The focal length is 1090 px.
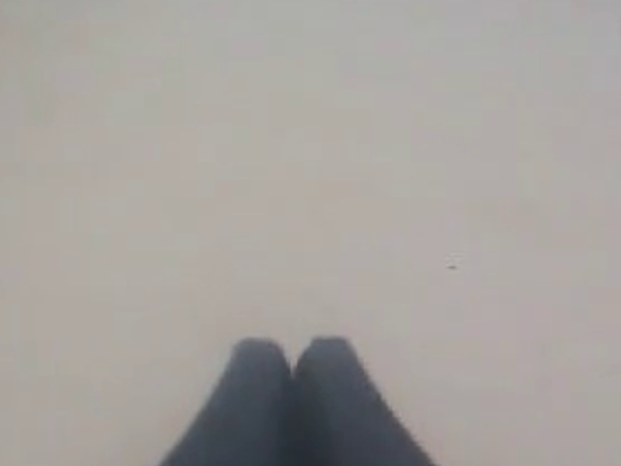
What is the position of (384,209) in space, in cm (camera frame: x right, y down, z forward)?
(3.2, -1.0, 46.5)

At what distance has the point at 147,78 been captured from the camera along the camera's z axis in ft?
1.729

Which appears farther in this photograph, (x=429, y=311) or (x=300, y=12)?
(x=300, y=12)

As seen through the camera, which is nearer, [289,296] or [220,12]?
[289,296]

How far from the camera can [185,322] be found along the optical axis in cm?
39.2

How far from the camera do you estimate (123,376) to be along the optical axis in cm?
36.8

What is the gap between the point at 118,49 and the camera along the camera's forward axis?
547 mm

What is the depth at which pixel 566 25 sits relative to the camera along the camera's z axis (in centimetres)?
64.0

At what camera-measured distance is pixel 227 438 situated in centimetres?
9.2

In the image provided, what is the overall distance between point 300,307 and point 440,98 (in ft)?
0.606

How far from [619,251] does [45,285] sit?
0.236 m

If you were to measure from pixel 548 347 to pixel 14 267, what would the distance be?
0.199m

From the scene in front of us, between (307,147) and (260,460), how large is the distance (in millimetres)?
412

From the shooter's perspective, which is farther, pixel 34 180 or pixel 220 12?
pixel 220 12

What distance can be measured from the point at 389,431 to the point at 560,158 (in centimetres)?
44.3

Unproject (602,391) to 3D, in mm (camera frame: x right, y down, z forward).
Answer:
(103, 55, 393)

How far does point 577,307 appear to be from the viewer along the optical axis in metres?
0.430

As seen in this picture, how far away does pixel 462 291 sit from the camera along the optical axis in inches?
16.85

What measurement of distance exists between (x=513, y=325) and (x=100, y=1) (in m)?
0.302

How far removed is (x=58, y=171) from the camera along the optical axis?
45.5cm

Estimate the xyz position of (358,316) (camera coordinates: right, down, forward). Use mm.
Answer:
(18, 31, 408)
